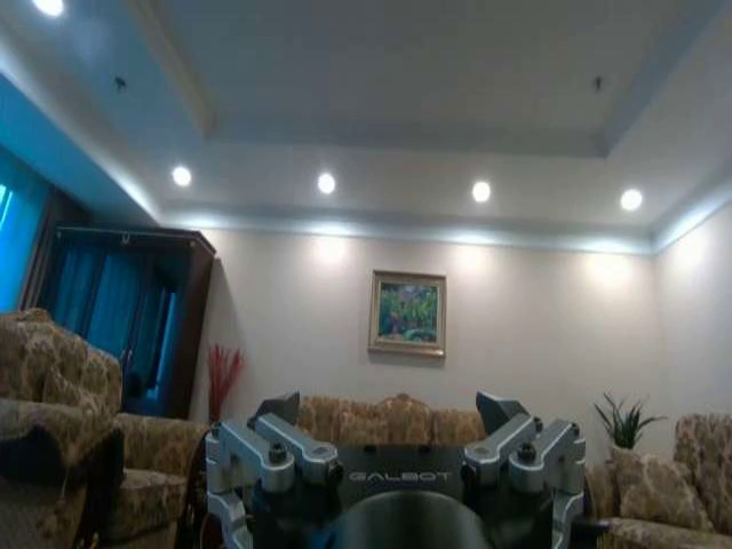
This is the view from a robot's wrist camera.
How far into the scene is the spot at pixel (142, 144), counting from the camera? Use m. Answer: 3.48
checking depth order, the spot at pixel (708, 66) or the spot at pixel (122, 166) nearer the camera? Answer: spot at pixel (708, 66)
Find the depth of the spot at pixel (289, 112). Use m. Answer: 3.16
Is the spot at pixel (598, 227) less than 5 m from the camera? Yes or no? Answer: Yes.
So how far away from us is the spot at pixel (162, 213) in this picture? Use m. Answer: 4.28
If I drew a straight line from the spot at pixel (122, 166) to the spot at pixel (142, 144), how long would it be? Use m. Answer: 0.32
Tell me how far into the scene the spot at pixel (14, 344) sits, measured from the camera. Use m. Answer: 1.74
